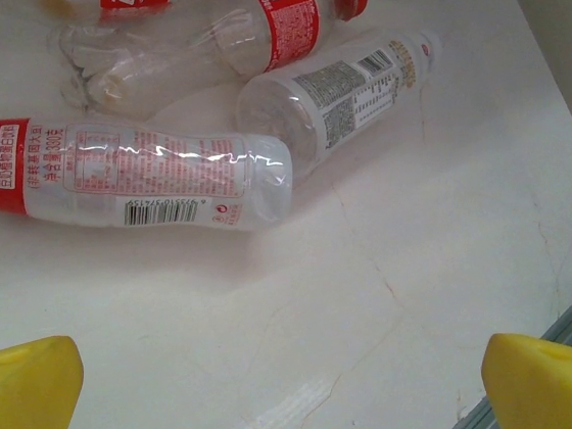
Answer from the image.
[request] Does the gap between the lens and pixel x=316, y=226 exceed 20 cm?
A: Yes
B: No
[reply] A: Yes
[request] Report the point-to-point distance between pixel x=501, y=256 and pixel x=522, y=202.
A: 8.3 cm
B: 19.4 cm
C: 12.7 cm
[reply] A: 8.3 cm
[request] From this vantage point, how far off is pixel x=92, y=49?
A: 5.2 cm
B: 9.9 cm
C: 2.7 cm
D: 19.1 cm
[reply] D: 19.1 cm
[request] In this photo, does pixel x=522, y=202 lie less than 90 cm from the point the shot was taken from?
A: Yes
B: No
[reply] A: Yes
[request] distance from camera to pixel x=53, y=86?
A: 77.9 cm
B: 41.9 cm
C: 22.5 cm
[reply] C: 22.5 cm
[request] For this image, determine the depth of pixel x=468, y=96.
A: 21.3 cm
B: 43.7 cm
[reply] B: 43.7 cm
